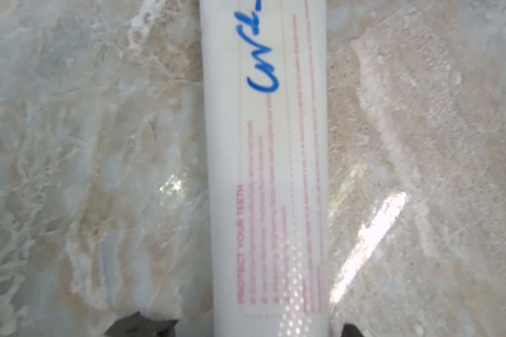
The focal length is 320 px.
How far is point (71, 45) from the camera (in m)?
0.11
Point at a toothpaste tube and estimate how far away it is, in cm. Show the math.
Position in the image: (267, 160)
Edges: (208, 179), (328, 177)
Size in pixels = sqrt((328 - 208)^2 + (179 - 177)^2) = 120 px
Real size: about 3.7 cm
Depth = focal length * real size / size in pixels = 320 * 3.7 / 120 = 9.9 cm
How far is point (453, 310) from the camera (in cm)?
11.0
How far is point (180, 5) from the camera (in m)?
0.12
